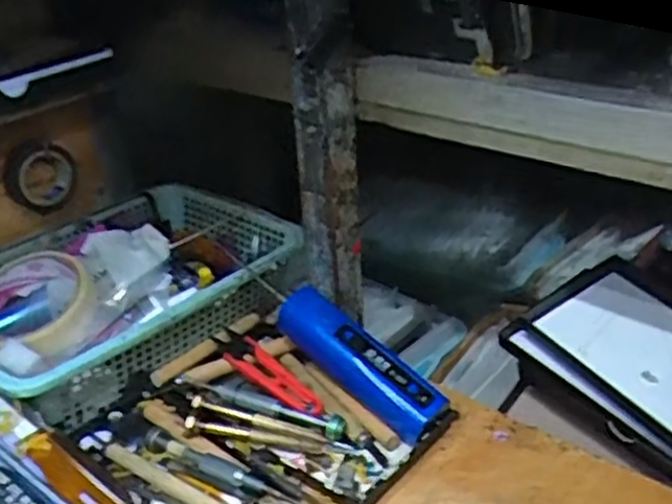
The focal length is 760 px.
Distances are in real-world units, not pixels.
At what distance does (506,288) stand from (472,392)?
0.788 feet

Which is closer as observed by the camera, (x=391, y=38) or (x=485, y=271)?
(x=391, y=38)

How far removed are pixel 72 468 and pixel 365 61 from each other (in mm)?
303

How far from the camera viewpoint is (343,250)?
52.9 cm

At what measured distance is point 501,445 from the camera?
501 mm

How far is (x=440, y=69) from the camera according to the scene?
1.413ft

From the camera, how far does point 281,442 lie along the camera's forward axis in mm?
497

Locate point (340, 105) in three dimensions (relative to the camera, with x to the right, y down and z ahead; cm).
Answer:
(0.3, -9.4, 48.7)

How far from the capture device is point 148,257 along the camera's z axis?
613mm

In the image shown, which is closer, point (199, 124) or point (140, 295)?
point (140, 295)

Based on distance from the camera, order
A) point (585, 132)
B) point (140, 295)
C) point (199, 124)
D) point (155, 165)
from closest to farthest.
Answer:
point (585, 132)
point (140, 295)
point (199, 124)
point (155, 165)

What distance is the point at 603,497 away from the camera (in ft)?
1.493

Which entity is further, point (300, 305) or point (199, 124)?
point (199, 124)

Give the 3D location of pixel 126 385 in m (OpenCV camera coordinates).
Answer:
(-0.147, 0.094, 0.532)

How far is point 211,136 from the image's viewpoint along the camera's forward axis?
3.041 feet

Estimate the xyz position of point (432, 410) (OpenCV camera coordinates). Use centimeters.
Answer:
(6.2, 10.2, 49.1)

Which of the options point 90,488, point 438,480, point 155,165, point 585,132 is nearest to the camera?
point 585,132

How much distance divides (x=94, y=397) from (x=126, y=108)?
1.771ft

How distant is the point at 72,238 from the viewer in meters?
0.657

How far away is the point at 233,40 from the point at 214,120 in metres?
0.357

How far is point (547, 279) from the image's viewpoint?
84.4 cm

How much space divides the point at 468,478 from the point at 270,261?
0.717 feet

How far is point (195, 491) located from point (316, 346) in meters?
0.128
